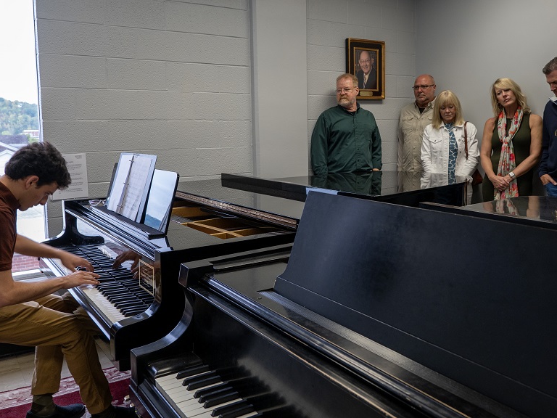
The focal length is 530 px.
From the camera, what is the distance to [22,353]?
10.3ft

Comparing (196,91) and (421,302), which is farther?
(196,91)

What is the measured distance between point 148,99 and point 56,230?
3.73 ft

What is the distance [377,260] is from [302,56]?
3.70 meters

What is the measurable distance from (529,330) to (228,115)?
366 centimetres

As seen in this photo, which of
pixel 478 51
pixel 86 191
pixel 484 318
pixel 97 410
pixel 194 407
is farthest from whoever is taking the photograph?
pixel 478 51

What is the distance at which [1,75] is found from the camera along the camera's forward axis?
3409 millimetres

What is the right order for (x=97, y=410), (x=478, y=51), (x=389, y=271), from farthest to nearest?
1. (x=478, y=51)
2. (x=97, y=410)
3. (x=389, y=271)

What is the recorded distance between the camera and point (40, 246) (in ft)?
7.80

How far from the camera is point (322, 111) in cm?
471

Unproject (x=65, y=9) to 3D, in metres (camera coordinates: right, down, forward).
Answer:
(-1.41, -1.32, 3.50)

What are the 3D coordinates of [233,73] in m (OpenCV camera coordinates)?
(-0.36, -1.08, 4.21)

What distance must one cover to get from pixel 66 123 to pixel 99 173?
41cm

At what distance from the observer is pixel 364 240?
3.56ft

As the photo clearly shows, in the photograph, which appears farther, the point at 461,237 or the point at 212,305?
the point at 212,305

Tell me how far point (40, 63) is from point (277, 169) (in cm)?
195

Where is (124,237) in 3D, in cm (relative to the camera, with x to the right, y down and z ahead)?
(-58, 11, 198)

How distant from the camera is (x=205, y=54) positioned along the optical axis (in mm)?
4070

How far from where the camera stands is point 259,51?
4.23 metres

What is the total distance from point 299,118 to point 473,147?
4.80 ft

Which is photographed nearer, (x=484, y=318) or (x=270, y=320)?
(x=484, y=318)

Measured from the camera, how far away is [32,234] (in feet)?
11.8

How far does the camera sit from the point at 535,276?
782 millimetres
